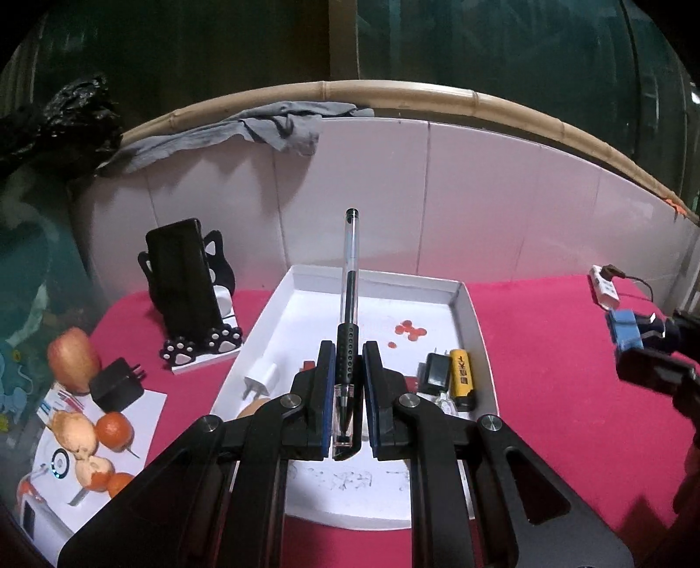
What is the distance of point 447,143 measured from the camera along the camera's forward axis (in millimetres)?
301

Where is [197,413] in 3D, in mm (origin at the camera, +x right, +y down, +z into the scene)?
(-158, 136, 233)

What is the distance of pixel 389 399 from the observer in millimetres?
80

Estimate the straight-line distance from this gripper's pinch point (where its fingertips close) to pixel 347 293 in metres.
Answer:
0.033

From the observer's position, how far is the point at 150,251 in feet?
0.864

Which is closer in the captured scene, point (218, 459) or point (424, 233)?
point (218, 459)

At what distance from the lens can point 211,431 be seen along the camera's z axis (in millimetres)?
61

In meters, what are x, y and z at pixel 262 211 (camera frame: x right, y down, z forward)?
(-0.111, -0.099, 0.338)

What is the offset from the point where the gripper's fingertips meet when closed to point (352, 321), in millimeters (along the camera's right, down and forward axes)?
(4, -17, 1)

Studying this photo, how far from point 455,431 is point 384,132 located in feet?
1.062

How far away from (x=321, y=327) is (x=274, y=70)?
0.427 meters

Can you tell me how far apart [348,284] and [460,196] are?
0.931 ft

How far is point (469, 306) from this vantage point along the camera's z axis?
322 mm

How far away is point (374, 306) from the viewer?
377 millimetres

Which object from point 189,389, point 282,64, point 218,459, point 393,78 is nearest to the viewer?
point 218,459

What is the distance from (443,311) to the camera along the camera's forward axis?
0.368 metres

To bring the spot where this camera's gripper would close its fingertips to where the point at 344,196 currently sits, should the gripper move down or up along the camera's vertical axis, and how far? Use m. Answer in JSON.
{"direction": "up", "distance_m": 0.151}

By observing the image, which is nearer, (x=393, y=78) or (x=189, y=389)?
(x=189, y=389)

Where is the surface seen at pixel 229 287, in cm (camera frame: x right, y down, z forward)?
(-16.2, 0.2, 35.2)

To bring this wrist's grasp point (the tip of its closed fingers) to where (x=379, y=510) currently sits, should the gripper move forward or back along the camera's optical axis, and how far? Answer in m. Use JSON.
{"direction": "forward", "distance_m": 0.034}

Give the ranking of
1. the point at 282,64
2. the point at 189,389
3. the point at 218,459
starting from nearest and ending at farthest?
the point at 218,459 → the point at 189,389 → the point at 282,64

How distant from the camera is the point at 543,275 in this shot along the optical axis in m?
0.429

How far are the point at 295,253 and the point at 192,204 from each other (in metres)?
0.167

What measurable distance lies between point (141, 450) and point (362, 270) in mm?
367

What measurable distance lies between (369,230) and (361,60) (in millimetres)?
301

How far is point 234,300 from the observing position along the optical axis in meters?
0.386

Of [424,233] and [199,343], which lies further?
[424,233]
